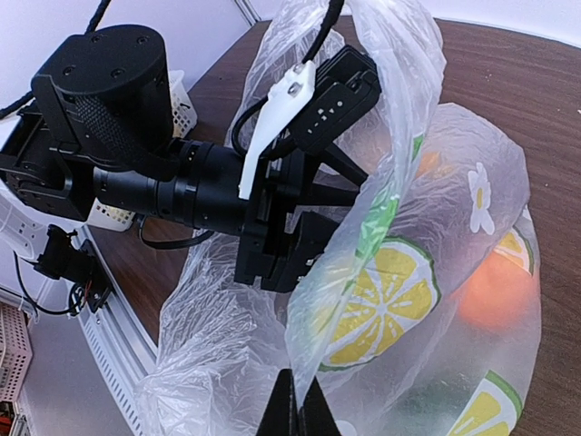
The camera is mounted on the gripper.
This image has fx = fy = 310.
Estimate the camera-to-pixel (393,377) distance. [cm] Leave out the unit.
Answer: 22.7
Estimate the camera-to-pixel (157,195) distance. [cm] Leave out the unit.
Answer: 17.3
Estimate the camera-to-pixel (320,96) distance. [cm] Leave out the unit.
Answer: 12.5
